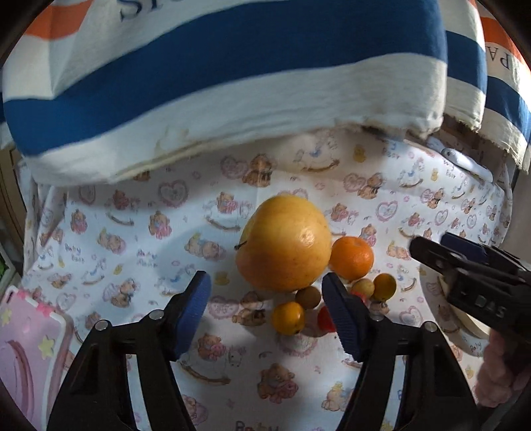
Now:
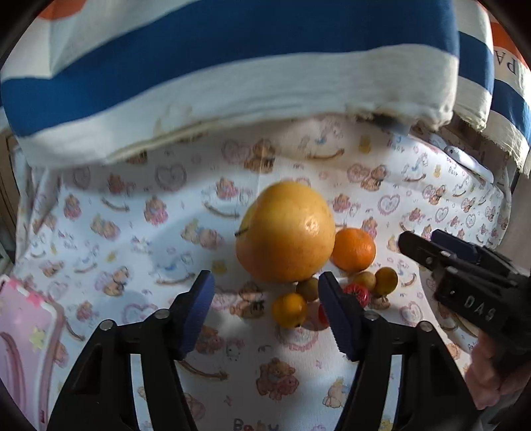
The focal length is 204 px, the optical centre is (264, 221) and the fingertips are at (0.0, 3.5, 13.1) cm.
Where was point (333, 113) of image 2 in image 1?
[323, 128]
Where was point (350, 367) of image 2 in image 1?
[349, 371]
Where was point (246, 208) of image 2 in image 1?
[246, 221]
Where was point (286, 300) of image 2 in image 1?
[285, 309]
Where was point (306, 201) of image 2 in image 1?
[301, 213]
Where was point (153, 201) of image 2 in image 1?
[157, 216]
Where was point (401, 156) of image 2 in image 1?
[397, 163]
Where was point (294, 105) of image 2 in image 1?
[285, 123]
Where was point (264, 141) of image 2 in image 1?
[260, 155]
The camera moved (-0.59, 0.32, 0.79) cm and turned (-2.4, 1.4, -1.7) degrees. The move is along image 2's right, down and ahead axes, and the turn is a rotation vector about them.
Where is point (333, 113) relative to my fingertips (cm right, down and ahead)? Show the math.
Match in image 1: (323, 128)
Lens distortion: too large to triangulate
Depth by eye ≈ 11.3 cm
Right of the camera ≈ 4.4 cm
Down from the camera ≈ -7.0 cm
Offset = (right, down, depth) − fingertips = (4.4, -7.0, 11.3) − (0.0, 3.5, 13.1) = (4.4, -10.5, -1.8) cm
Is that point where the fingertips would close? no
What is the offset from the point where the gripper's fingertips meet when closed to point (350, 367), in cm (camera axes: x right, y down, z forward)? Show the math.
Match in image 1: (349, 371)
Lens distortion: too large to triangulate
Depth by eye ≈ 12.1 cm
Right of the camera ≈ 6.8 cm
Down from the camera ≈ 11.6 cm
Offset = (right, down, depth) − fingertips = (6.8, 11.6, 12.1) − (0.0, 3.5, 13.1) = (6.8, 8.1, -1.0) cm
Is that point where the fingertips would close? no
